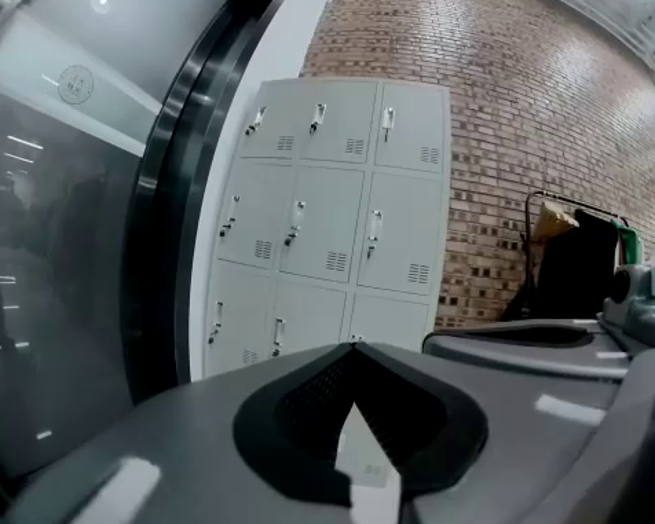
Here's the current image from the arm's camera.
Prompt: Looking at this photo, what's the depth of the spot at 405,355 in centimeters?
Response: 8.9 cm

Prompt: How far is the spot at 321,84 from me, looking through this camera in centimeters?
Response: 75.3 cm

Prompt: Looking at this photo, what's the depth of the spot at 491,217 in centimeters?
Response: 97.7 cm

Prompt: Is the spot at 209,367 further back in the scene than the spot at 416,145? Yes or no?
Response: yes

Prompt: In this image, is the spot at 231,205 over 60 cm away from the camera? Yes or no?
Response: yes

Prompt: Calculate the distance from the spot at 416,145 to the spot at 234,300. (Unit: centimeters)
Response: 94.2 cm

Prompt: Given 60 cm, is the spot at 234,300 nearer the camera than that? Yes or no?
Response: no

